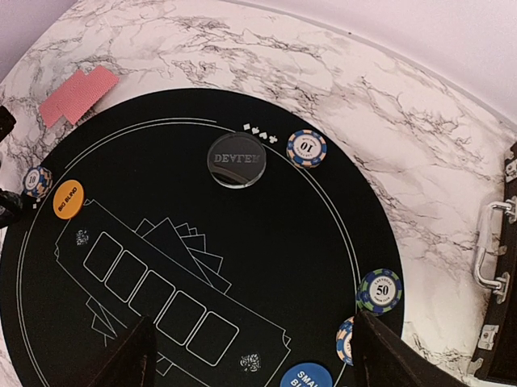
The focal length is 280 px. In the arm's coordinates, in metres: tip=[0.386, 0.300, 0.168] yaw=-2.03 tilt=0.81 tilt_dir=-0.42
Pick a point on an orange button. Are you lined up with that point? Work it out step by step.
Orange button: pixel (69, 197)
Going straight down, the gripper lands at: (261, 308)
Error right in the image ~ -0.223 m
Error up in the image ~ 0.111 m
Image right, in the arm's axes = (cos(yaw), sin(yaw)) = (cos(-2.03), sin(-2.03)) = (-0.443, -0.896)
Image up, in the arm's axes = (-sin(yaw), cos(yaw)) = (0.896, -0.443)
Move = error right * image right + error up * image up = -0.223 * (-0.443, -0.896) + 0.111 * (0.896, -0.443) = (0.198, 0.151) m
Goal = tip + move = (0.386, 0.300) + (0.198, 0.151) = (0.584, 0.451) m
Length of the move = sqrt(0.198**2 + 0.151**2) = 0.249 m
Lined up (within 0.02 m)? 0.249 >= 0.02, so no
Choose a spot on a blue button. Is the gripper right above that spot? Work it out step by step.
Blue button: pixel (305, 374)
Going straight down, the gripper lands at: (261, 308)
Error right in the image ~ 0.040 m
Error up in the image ~ -0.065 m
Image right, in the arm's axes = (cos(yaw), sin(yaw)) = (cos(-2.03), sin(-2.03)) = (-0.443, -0.896)
Image up, in the arm's axes = (-sin(yaw), cos(yaw)) = (0.896, -0.443)
Move = error right * image right + error up * image up = 0.040 * (-0.443, -0.896) + (-0.065) * (0.896, -0.443) = (-0.076, -0.007) m
Goal = tip + move = (0.386, 0.300) + (-0.076, -0.007) = (0.310, 0.293) m
Length of the move = sqrt((-0.076)**2 + (-0.007)**2) = 0.076 m
Lined up (within 0.02 m)? 0.076 >= 0.02, so no
